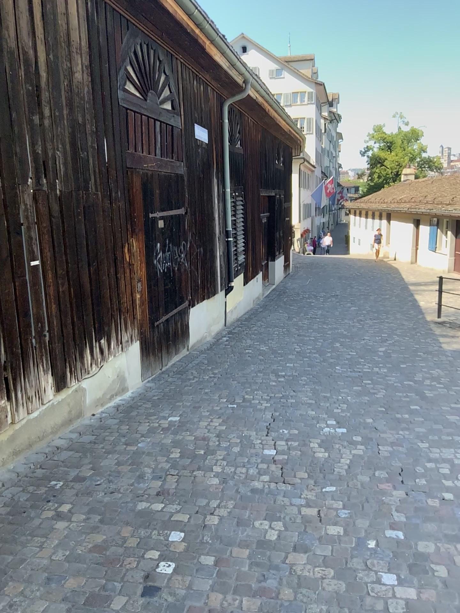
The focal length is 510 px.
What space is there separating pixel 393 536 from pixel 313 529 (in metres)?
0.43

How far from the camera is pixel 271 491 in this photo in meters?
3.39

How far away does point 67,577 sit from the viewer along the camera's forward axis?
2496 mm

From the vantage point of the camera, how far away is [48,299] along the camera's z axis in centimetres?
420

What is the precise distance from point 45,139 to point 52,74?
594mm

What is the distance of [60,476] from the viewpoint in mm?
3621

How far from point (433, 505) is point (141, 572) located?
181 cm

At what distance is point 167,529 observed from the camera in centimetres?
293

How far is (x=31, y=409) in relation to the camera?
401cm

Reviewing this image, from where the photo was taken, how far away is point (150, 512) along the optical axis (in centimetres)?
311

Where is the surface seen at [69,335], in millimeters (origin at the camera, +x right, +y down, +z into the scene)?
(-1435, 272, 4547)

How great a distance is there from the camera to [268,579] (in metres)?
2.47

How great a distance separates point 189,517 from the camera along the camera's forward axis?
3055 millimetres

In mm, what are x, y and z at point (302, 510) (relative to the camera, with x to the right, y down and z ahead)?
(433, 1253, 3121)

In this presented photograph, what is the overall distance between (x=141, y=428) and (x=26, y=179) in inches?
90.9

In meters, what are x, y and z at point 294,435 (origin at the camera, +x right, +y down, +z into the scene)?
(0.55, 1.12, 4.38)
